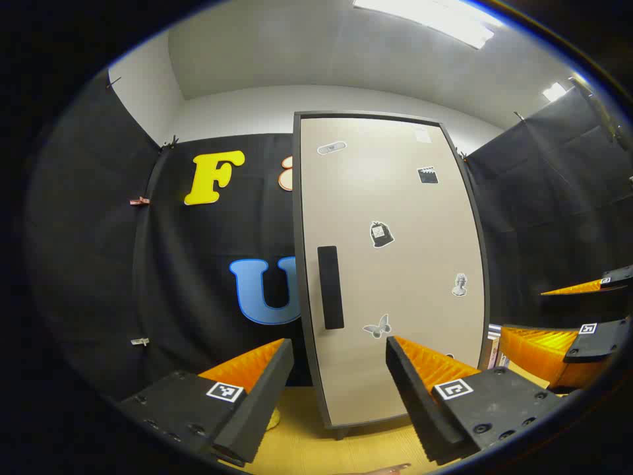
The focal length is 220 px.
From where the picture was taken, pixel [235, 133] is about 36.6 in away.
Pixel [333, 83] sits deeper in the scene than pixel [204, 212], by 14.0 in.
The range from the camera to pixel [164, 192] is 29.8 in.
